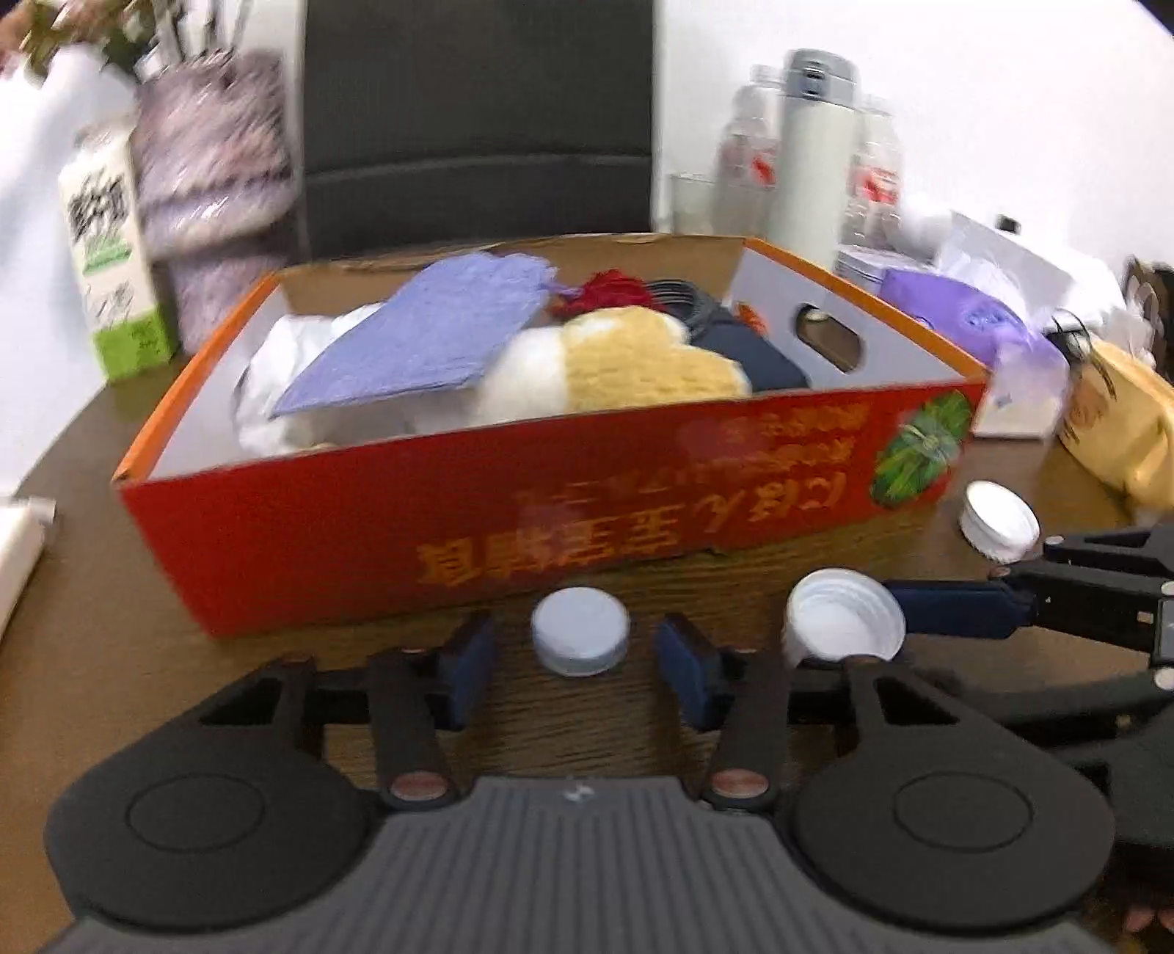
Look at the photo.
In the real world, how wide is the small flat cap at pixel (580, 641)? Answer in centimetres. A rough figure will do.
3 centimetres
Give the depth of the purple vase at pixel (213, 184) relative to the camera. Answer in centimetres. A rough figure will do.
27 centimetres
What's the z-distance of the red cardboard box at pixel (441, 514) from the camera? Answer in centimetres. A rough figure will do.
15 centimetres
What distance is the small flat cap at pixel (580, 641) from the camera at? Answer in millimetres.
158 millimetres
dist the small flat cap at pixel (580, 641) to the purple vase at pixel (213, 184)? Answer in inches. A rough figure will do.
15 inches
